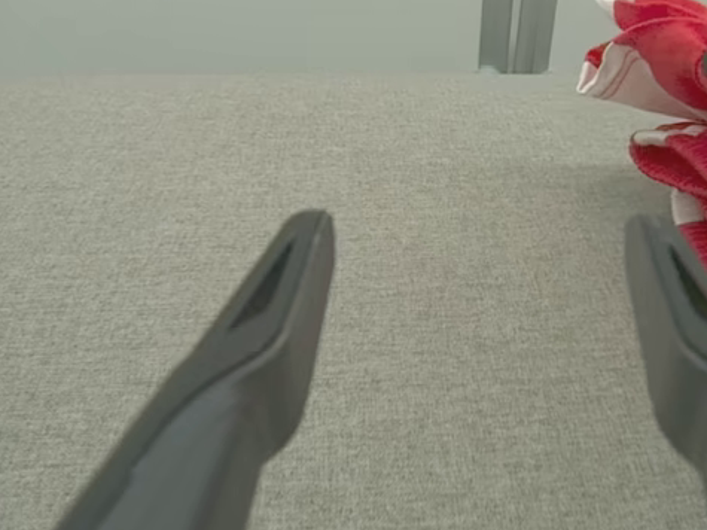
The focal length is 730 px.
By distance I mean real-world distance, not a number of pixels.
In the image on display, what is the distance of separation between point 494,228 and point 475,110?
120 millimetres

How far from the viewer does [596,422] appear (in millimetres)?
228

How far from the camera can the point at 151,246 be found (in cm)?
30.5

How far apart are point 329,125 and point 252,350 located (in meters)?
0.315

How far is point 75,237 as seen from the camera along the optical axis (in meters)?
0.313

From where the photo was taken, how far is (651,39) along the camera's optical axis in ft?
0.784

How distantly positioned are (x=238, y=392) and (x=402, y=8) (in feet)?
2.328

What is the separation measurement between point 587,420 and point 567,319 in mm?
44

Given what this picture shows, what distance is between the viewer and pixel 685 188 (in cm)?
24.6

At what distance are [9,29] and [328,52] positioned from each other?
0.315 m

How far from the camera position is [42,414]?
245mm

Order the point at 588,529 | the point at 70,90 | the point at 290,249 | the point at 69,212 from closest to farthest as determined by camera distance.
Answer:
the point at 290,249
the point at 588,529
the point at 69,212
the point at 70,90

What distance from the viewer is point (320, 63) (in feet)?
2.501

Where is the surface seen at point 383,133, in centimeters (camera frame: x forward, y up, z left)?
(37.7, 7.0, -1.6)

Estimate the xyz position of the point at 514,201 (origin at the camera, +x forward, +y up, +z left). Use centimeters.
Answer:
(32.1, 2.9, -7.3)

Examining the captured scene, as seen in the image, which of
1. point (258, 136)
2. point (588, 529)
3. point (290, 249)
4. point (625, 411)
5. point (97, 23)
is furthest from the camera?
point (97, 23)

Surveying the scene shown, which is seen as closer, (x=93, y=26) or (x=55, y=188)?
(x=55, y=188)

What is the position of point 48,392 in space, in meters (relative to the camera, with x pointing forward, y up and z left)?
(0.252, -0.040, 0.097)

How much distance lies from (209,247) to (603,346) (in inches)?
6.25

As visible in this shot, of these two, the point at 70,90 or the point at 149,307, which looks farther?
the point at 70,90

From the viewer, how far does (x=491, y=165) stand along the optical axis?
345mm

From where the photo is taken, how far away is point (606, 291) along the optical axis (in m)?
0.272

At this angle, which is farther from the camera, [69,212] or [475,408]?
[69,212]
